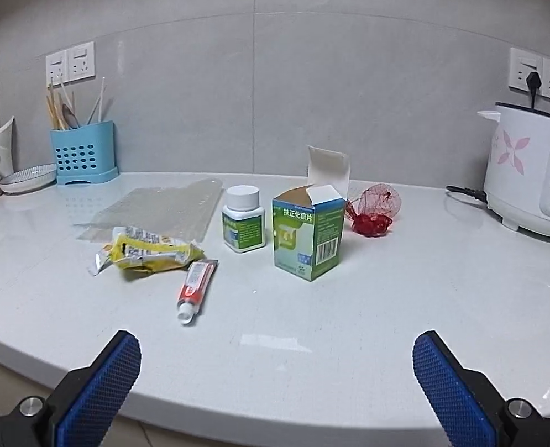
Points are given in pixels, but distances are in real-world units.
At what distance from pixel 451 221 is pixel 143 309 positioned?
44.2cm

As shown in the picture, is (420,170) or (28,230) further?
(420,170)

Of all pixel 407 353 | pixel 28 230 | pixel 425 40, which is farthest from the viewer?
pixel 425 40

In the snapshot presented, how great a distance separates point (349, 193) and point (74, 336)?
1.584 ft

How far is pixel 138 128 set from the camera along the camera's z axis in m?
0.690

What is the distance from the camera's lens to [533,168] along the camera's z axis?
1.273 ft

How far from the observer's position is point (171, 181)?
2.139 ft

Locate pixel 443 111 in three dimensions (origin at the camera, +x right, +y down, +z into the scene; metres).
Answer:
(0.323, -0.221, 0.577)

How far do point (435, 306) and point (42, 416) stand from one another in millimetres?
304

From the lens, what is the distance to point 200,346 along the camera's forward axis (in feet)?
0.784

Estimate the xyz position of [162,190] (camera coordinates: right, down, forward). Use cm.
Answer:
(-19.5, -5.9, 57.2)

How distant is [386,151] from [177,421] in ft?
1.915

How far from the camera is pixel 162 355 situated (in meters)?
0.228

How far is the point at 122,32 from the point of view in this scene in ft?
1.999

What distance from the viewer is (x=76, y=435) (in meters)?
0.059

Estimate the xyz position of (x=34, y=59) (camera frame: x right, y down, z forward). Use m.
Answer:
(-0.629, -0.441, 0.653)

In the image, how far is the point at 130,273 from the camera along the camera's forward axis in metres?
0.335

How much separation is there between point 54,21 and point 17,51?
0.533 ft

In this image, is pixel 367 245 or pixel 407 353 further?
pixel 367 245

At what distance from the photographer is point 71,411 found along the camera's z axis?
6.1 centimetres

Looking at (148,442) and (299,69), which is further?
(299,69)

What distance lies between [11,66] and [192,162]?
2.134ft

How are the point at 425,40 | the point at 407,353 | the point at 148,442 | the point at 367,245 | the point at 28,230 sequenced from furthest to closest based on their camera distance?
the point at 425,40
the point at 28,230
the point at 367,245
the point at 148,442
the point at 407,353
